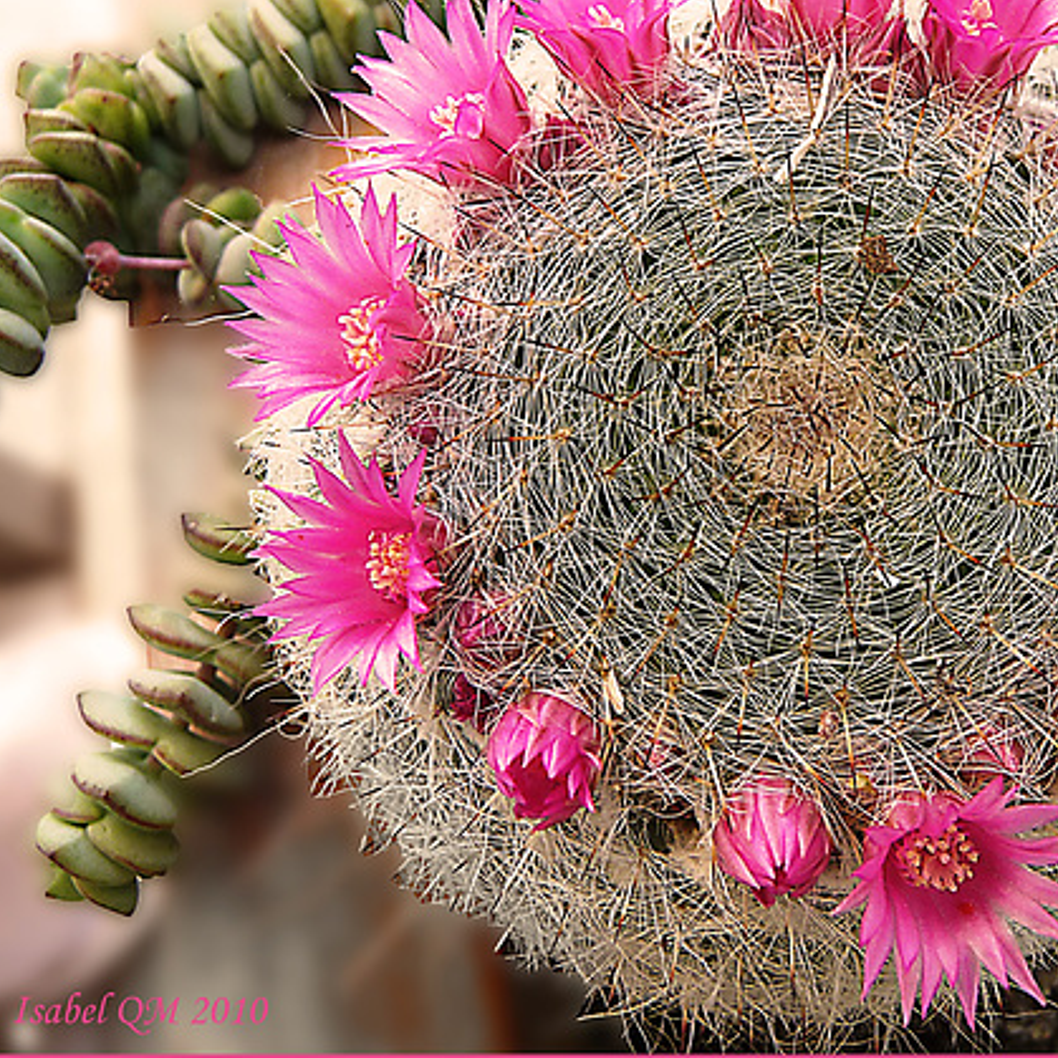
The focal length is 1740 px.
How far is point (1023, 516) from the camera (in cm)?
14.0
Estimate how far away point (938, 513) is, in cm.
14.0
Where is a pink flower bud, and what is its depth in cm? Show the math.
Pixel: (546, 758)
Edge pixels: (531, 693), (556, 821)
Apparent size = sqrt((556 - 531)^2 + (821 - 693)^2) = 130 px
True size: about 1.0 cm
Distance = focal length * true size / apparent size = 1740 * 1.0 / 130 = 13.4 cm
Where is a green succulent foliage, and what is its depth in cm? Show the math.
Pixel: (157, 738)
Edge pixels: (77, 900), (253, 531)
Apparent size = sqrt((253 - 77)^2 + (900 - 531)^2) = 409 px
True size: about 4.1 cm
Distance = focal length * true size / apparent size = 1740 * 4.1 / 409 = 17.4 cm
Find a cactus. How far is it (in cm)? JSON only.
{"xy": [791, 470], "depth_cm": 14.0}
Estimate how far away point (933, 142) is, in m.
0.145
